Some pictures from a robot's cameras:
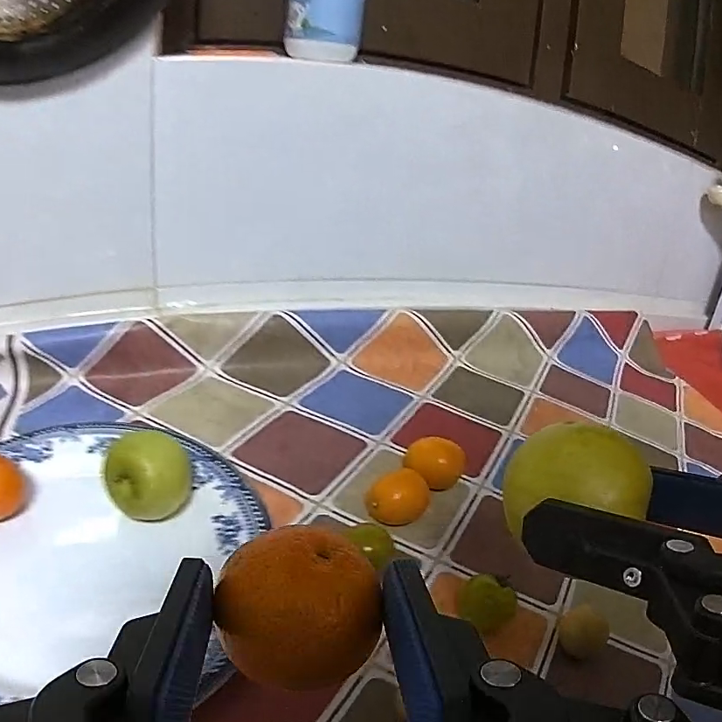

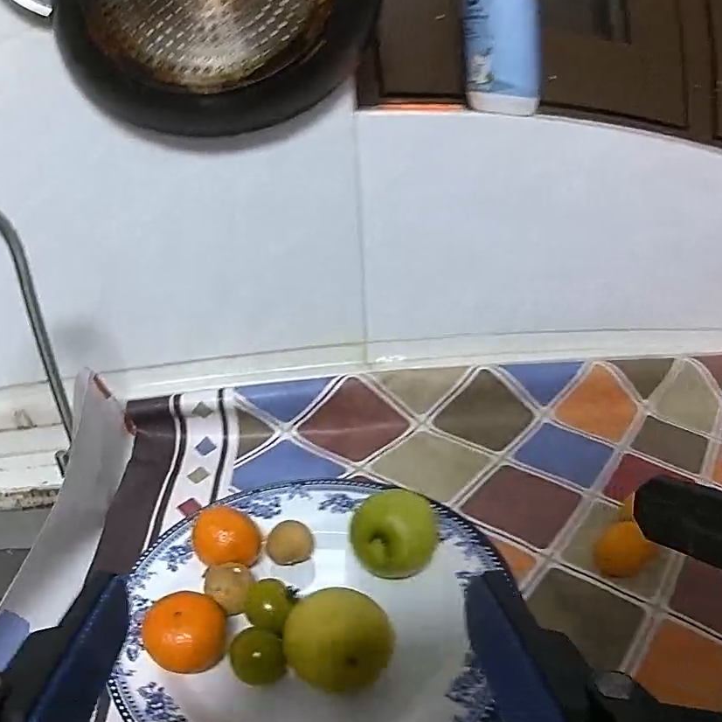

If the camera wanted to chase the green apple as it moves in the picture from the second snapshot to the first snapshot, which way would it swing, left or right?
left
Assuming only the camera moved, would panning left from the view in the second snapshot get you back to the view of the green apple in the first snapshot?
no
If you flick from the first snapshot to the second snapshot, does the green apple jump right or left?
right
